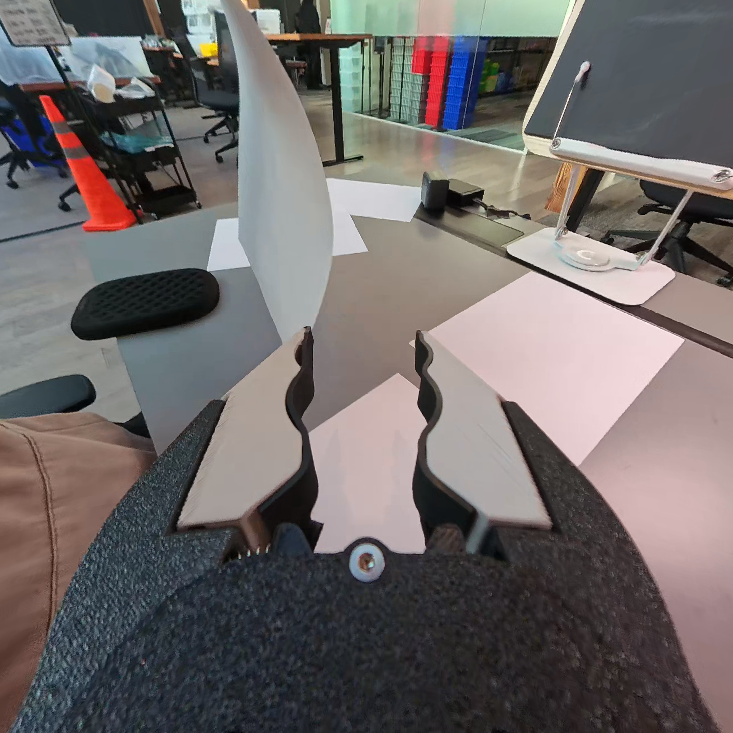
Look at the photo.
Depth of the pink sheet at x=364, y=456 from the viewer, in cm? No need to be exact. Depth: 29 cm.
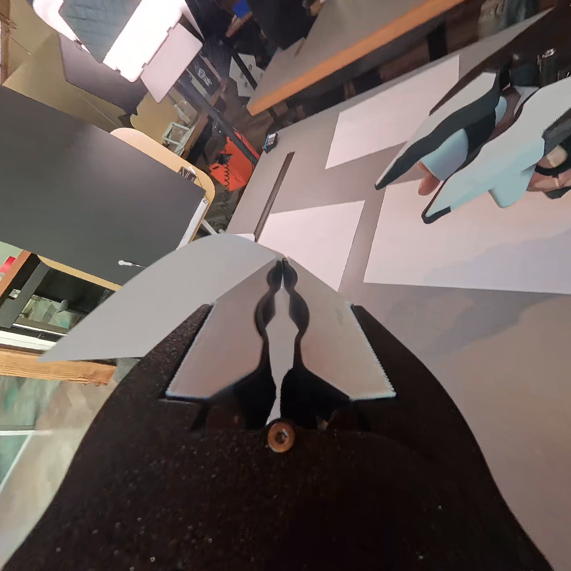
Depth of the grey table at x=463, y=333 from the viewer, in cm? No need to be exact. Depth: 31 cm.
